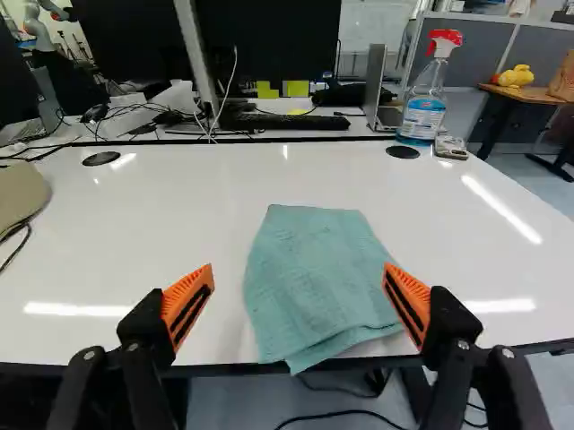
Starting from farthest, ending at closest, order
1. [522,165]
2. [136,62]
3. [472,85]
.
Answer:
[522,165] → [472,85] → [136,62]

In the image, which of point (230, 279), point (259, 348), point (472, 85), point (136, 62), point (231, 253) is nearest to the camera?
point (259, 348)

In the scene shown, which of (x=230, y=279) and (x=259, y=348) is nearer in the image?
(x=259, y=348)

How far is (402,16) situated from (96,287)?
421.8 centimetres

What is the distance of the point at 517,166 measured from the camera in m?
2.210

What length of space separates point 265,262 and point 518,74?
121.61 inches

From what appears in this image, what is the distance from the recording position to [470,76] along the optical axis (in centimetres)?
197.5

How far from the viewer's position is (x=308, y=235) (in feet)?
0.977

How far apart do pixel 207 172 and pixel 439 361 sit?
53.0 cm

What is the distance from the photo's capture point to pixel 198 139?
2.227ft

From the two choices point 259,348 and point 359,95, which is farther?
point 359,95

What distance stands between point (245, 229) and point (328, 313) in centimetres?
19.8

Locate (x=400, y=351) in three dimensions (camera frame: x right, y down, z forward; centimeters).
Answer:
(10.4, 12.8, 20.9)

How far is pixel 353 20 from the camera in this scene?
2931 millimetres

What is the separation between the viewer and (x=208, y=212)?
1.273 feet

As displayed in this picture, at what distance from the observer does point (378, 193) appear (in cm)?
44.0

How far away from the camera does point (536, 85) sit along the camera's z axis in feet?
6.951

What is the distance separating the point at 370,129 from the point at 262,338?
2.468 feet

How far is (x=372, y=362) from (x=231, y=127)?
0.744 m

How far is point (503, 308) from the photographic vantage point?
244mm

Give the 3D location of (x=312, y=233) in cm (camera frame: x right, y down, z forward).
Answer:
(2.5, 1.5, 30.1)

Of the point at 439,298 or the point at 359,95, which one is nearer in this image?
the point at 439,298

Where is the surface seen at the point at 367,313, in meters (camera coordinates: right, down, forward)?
(0.073, 0.093, 0.216)
